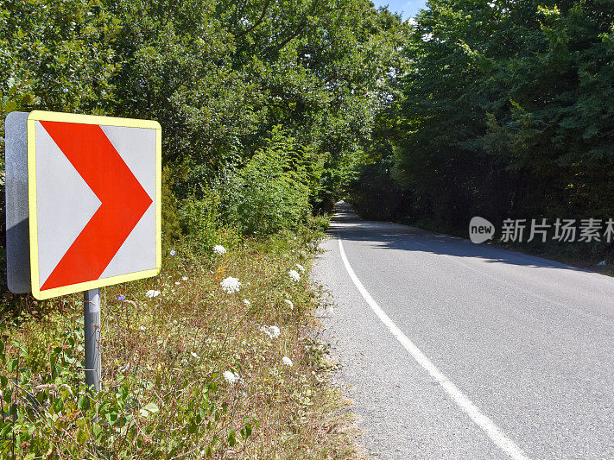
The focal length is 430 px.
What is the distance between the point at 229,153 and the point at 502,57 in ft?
44.2

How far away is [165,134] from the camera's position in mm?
9711

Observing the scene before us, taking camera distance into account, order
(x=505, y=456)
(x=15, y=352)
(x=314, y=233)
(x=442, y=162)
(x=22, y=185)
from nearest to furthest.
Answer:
(x=22, y=185) → (x=505, y=456) → (x=15, y=352) → (x=314, y=233) → (x=442, y=162)

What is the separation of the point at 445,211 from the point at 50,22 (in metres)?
25.4

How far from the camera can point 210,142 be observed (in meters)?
10.2

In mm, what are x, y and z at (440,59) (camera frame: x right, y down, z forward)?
(6604, -8428, 21315)

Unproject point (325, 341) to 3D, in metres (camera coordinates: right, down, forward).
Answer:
(0.22, 1.32, 5.16)

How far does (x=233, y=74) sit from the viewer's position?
11.2 m

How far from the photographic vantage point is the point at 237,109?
1062 centimetres

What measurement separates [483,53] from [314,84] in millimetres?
7572

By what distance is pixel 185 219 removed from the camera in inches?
316

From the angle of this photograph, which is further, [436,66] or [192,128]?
[436,66]

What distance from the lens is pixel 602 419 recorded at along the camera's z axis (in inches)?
133

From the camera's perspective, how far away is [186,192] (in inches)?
384

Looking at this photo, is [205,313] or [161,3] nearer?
[205,313]

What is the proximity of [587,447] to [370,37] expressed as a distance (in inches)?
829

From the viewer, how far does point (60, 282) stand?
1705mm

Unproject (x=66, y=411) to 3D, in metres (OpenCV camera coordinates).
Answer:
(-1.08, 0.82, 1.98)

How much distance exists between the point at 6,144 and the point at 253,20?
55.7ft

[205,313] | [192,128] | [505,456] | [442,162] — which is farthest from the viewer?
[442,162]

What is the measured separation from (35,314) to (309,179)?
12.3 metres

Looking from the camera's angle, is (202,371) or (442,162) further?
(442,162)

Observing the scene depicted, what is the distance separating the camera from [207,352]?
11.1ft
